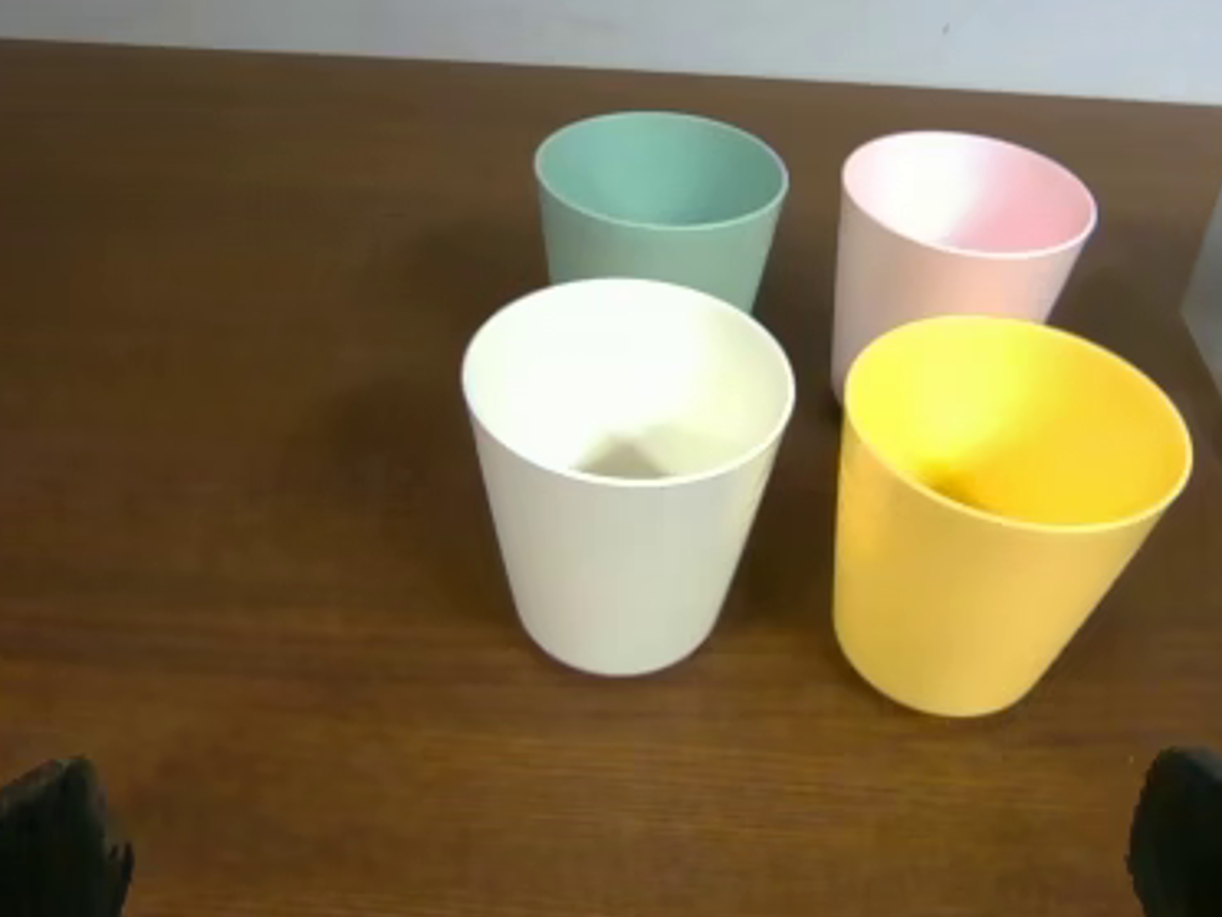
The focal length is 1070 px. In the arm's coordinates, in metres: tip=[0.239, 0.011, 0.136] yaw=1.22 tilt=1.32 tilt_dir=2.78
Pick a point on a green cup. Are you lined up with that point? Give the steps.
Green cup: at (658, 182)
Going straight down, the gripper lands: below the image
Error right in the image ≈ 0.011 m
Error up in the image ≈ 0.285 m
Image right, in the arm's axes = (cos(yaw), sin(yaw)) = (cos(1.22), sin(1.22)) = (0.344, 0.939)
Image up, in the arm's axes = (-sin(yaw), cos(yaw)) = (-0.939, 0.344)
Move = error right · image right + error up · image up = 0.011 · (0.344, 0.939) + 0.285 · (-0.939, 0.344) = (-0.264, 0.108) m
Goal = tip + move = (0.239, 0.011) + (-0.264, 0.108) = (-0.025, 0.119) m
Distance to move = √((-0.264)² + 0.108²) = 0.285 m
Lined up (within 0.02 m)? 0.285 ≥ 0.02, so no
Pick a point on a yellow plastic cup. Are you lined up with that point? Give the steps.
Yellow plastic cup: at (1016, 442)
Going straight down, the gripper lands: below the image
Error right in the image ≈ 0.107 m
Error up in the image ≈ 0.168 m
Image right, in the arm's axes = (cos(yaw), sin(yaw)) = (cos(1.22), sin(1.22)) = (0.344, 0.939)
Image up, in the arm's axes = (-sin(yaw), cos(yaw)) = (-0.939, 0.344)
Move = error right · image right + error up · image up = 0.107 · (0.344, 0.939) + 0.168 · (-0.939, 0.344) = (-0.121, 0.158) m
Goal = tip + move = (0.239, 0.011) + (-0.121, 0.158) = (0.118, 0.169) m
Distance to move = √((-0.121)² + 0.158²) = 0.199 m
Lined up (within 0.02 m)? 0.199 ≥ 0.02, so no
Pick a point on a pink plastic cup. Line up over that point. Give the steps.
Pink plastic cup: at (967, 218)
Going straight down, the gripper lands: below the image
Error right in the image ≈ 0.115 m
Error up in the image ≈ 0.273 m
Image right, in the arm's axes = (cos(yaw), sin(yaw)) = (cos(1.22), sin(1.22)) = (0.344, 0.939)
Image up, in the arm's axes = (-sin(yaw), cos(yaw)) = (-0.939, 0.344)
Move = error right · image right + error up · image up = 0.115 · (0.344, 0.939) + 0.273 · (-0.939, 0.344) = (-0.217, 0.202) m
Goal = tip + move = (0.239, 0.011) + (-0.217, 0.202) = (0.022, 0.213) m
Distance to move = √((-0.217)² + 0.202²) = 0.296 m
Lined up before the move (within 0.02 m)? 0.296 ≥ 0.02, so no
